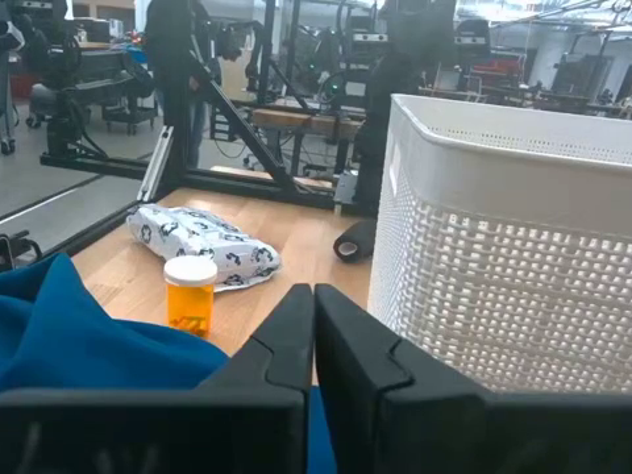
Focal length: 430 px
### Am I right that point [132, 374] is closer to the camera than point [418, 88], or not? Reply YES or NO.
YES

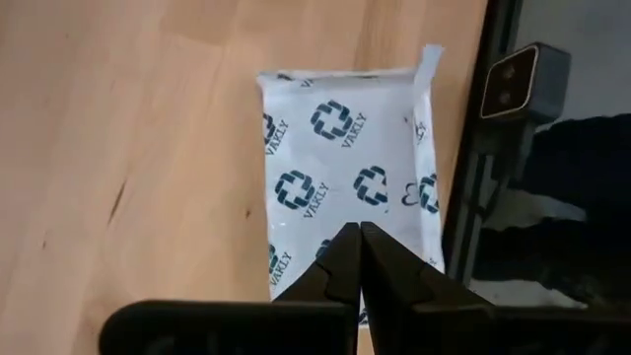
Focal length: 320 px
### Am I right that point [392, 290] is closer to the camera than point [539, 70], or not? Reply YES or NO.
YES

